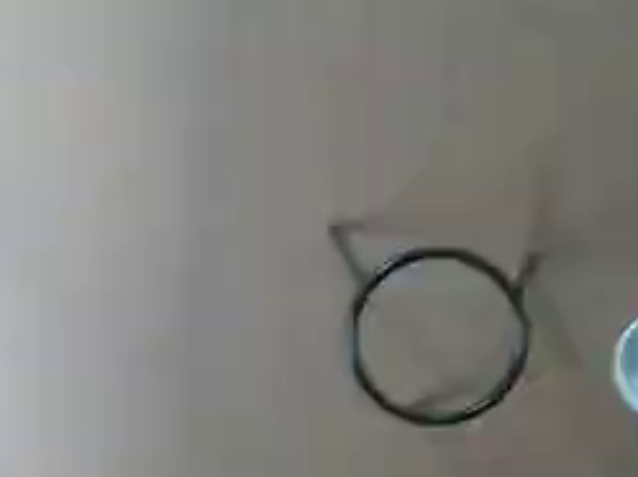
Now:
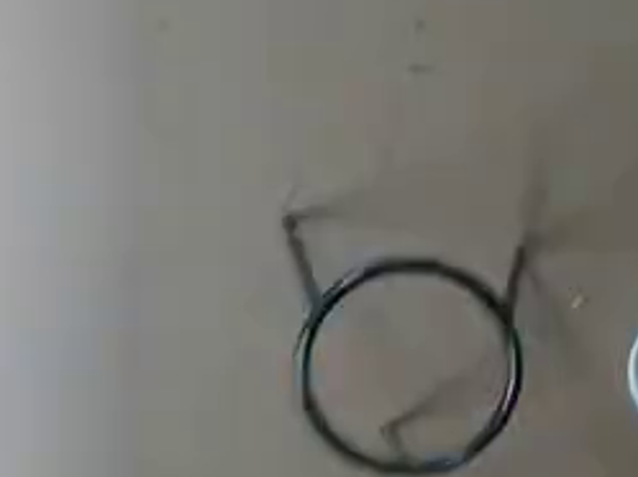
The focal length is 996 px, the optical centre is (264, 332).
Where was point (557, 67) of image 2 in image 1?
[564, 107]
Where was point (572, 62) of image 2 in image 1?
[577, 104]
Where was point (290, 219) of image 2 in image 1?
[334, 227]
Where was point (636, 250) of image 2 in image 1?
[625, 261]
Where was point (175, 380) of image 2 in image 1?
[232, 354]
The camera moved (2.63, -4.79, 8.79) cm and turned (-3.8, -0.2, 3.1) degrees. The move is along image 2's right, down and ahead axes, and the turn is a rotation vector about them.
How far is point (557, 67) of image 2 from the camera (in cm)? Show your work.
In image 1: (564, 107)
Lens distortion: small
Without the rotation = (564, 107) rotated by (3.8, 0.2, -3.1) degrees = (559, 20)
Parallax in y = 20 - 67 = -47 px
Pixels from centre = 20 - 332 = -312 px
Depth = (focal length * move down - pixels from centre * move ahead) / parallax = (996 * (-4.79) - (-312) * 8.79) / (-47) = (-4770.84 - (-2742.48)) / (-47) = -2028.36 / (-47) = 43.2 cm
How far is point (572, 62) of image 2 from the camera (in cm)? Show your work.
In image 1: (577, 104)
Lens distortion: small
Without the rotation = (577, 104) rotated by (3.8, 0.2, -3.1) degrees = (572, 16)
Parallax in y = 16 - 62 = -46 px
Pixels from centre = 16 - 332 = -316 px
Depth = (focal length * move down - pixels from centre * move ahead) / parallax = (996 * (-4.79) - (-316) * 8.79) / (-46) = (-4770.84 - (-2777.64)) / (-46) = -1993.2 / (-46) = 43.3 cm
